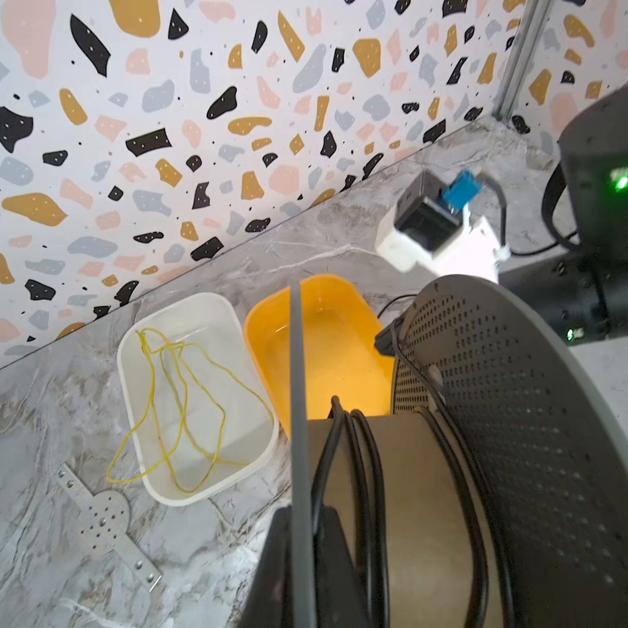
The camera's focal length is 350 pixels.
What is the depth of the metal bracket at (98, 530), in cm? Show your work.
Real span ~ 6.4 cm
Edges: (79, 540), (130, 516)
Apparent span = sqrt((130 - 79)**2 + (540 - 516)**2) = 56 px
Distance from the camera = focal length * real span / apparent span = 350 * 6.4 / 56 = 40.0 cm
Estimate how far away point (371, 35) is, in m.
0.51
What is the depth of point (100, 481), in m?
0.46
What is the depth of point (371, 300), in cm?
54.2
